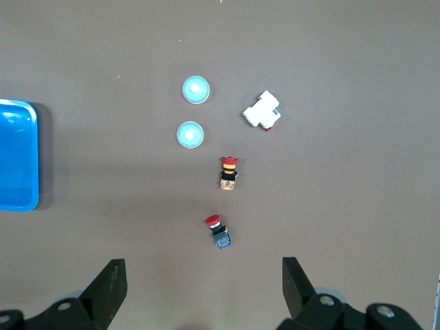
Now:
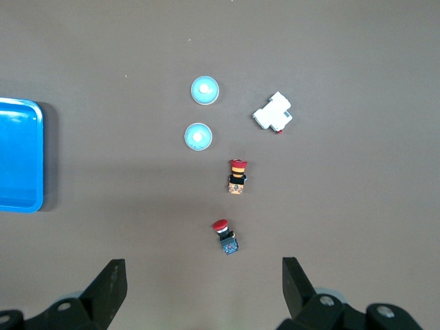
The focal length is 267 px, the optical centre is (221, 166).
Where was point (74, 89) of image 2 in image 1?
[67, 89]
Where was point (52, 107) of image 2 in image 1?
[46, 108]
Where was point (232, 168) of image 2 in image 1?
[224, 164]
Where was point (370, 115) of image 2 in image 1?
[355, 112]
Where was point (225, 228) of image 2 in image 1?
[218, 223]
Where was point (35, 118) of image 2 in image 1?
[29, 118]
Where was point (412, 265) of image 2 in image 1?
[397, 255]
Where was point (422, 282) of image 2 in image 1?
[406, 271]
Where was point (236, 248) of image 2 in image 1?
[228, 242]
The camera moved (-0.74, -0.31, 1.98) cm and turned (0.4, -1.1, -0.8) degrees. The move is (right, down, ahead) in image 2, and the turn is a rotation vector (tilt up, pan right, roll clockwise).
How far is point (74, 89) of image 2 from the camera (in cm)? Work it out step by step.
Match in image 1: (67, 89)
Lens distortion: small
With the camera's turn undone = (67, 89) rotated by (-0.4, 1.1, 0.8) degrees = (75, 90)
Parallax in x = 75 − 74 = 1 px, too small to triangulate
Depth by eye ≈ 61.3 cm
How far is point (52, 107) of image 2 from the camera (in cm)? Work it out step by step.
Match in image 1: (46, 108)
Lens distortion: small
With the camera's turn undone = (46, 108) rotated by (-0.4, 1.1, 0.8) degrees = (54, 108)
Parallax in x = 54 − 52 = 2 px, too small to triangulate
Depth by eye ≈ 61.9 cm
